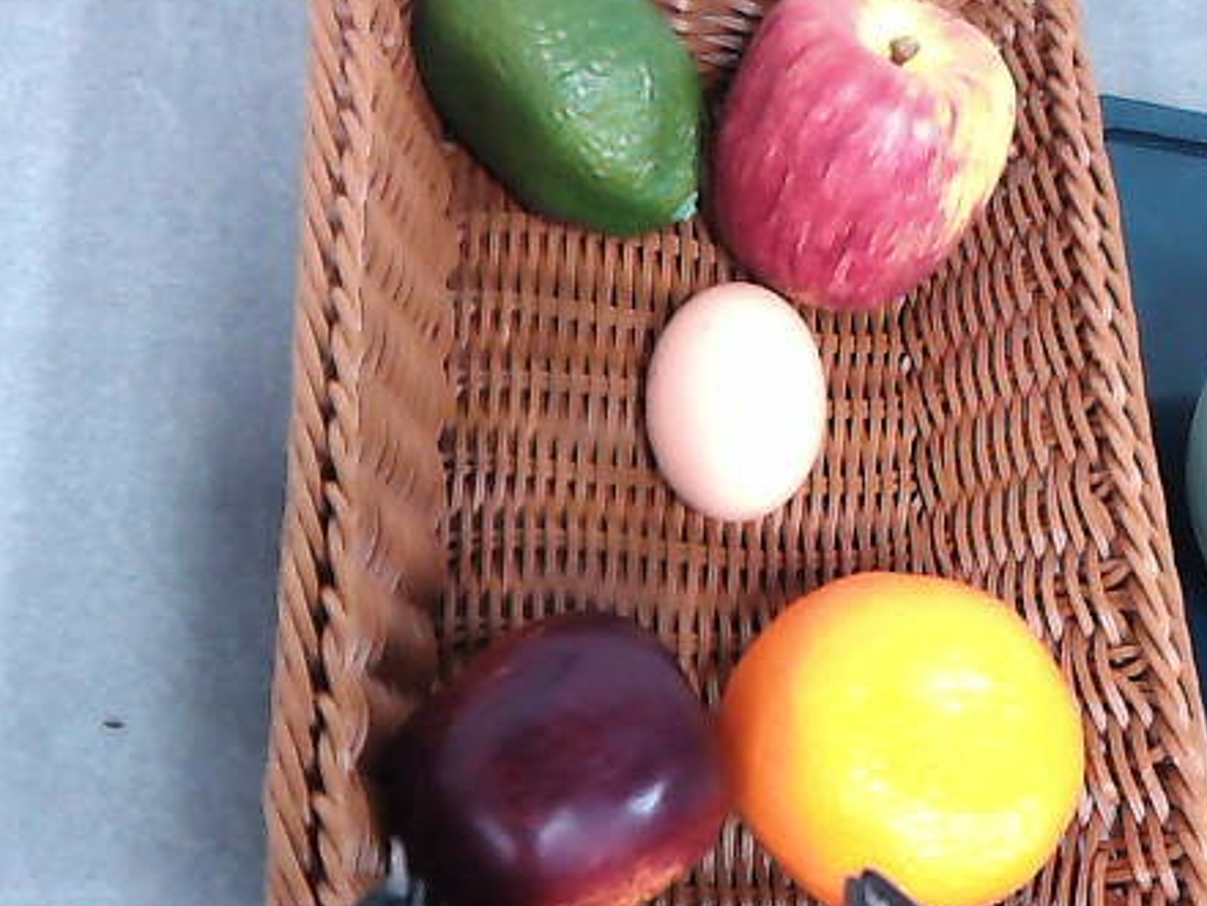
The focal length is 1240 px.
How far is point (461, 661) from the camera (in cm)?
29.3
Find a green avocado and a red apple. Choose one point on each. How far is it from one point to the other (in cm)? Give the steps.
Green avocado: pixel (559, 83), depth ≈ 28.8 cm
Red apple: pixel (863, 140), depth ≈ 28.4 cm
Offset in the image plane ≈ 7.1 cm
Depth offset = 28.8 - 28.4 = 0.4 cm
Straight-line distance = sqrt(offset in the image plane^2 + depth offset^2) = sqrt(7.1^2 + 0.4^2) = 7.1 cm
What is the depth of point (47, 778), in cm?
27.2
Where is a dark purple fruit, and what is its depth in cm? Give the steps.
Location: (554, 773)
Edge pixels: (470, 658), (645, 903)
Size in pixels = sqrt((645 - 470)^2 + (903 - 658)^2) = 301 px
Actual size ≈ 5.9 cm
Distance = focal length * actual size / size in pixels = 1240 * 5.9 / 301 = 24.3 cm
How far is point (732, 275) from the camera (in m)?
0.34
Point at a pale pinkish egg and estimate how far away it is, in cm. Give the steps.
Location: (732, 403)
Edge pixels: (724, 283), (747, 520)
Size in pixels = sqrt((747 - 724)^2 + (520 - 283)^2) = 238 px
Actual size ≈ 5.8 cm
Distance = focal length * actual size / size in pixels = 1240 * 5.8 / 238 = 30.2 cm
